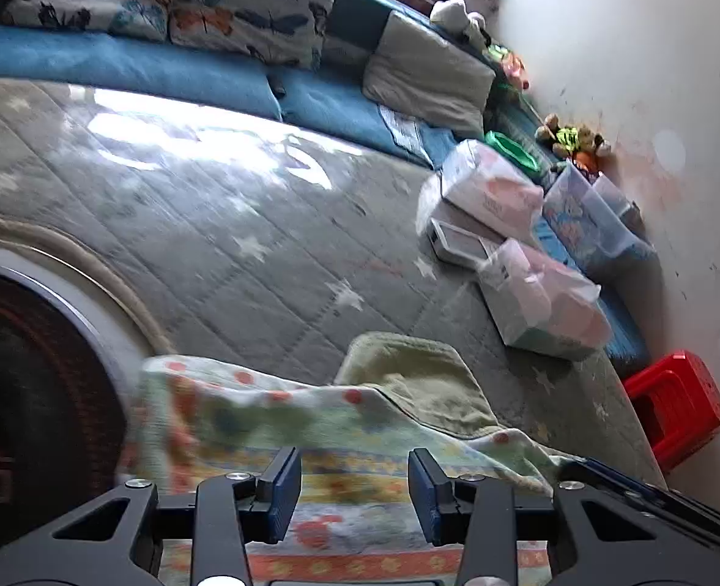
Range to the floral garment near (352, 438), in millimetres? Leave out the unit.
206
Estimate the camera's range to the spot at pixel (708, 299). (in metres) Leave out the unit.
1.333
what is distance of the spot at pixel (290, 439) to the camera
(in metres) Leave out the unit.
0.198
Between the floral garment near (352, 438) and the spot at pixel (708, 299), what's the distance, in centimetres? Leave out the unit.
172.1
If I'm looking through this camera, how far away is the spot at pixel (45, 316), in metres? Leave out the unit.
0.192
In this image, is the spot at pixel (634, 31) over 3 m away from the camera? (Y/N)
N.
